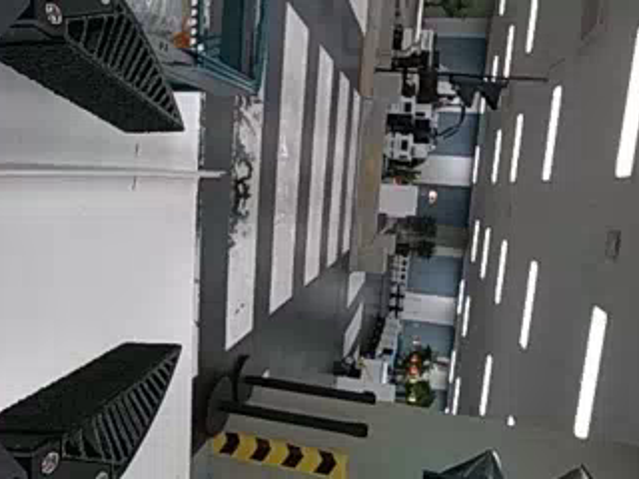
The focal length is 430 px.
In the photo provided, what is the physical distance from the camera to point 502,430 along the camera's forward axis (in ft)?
9.082

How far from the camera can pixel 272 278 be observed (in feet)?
10.742

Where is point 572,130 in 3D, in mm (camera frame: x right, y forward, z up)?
(2984, 4977, 1287)

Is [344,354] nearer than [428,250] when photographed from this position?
Yes

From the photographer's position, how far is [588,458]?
2513mm

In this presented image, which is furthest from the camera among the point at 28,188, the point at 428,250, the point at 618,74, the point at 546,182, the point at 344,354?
the point at 428,250

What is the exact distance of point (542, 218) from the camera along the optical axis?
584.5cm

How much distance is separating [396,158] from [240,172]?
7.300 m

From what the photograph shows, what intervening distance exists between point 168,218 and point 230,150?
1.905m

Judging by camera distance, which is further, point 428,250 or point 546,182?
point 428,250

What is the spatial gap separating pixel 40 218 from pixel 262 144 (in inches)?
99.29

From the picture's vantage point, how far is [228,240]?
2480mm

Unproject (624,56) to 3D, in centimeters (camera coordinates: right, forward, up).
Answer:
(273.6, 375.4, 164.4)

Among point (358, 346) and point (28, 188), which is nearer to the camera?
point (28, 188)

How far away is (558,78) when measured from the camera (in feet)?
18.797

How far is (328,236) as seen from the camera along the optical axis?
198.17 inches

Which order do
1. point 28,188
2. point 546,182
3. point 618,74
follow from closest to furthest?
point 28,188
point 618,74
point 546,182

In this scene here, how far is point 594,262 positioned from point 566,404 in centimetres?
148.6

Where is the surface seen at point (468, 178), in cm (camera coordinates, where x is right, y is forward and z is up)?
(484.8, 1391.6, 198.6)

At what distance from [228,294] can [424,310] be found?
41.810 ft

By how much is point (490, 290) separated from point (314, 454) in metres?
7.553

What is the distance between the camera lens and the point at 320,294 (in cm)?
497.1

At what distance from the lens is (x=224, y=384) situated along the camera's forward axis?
254.5cm
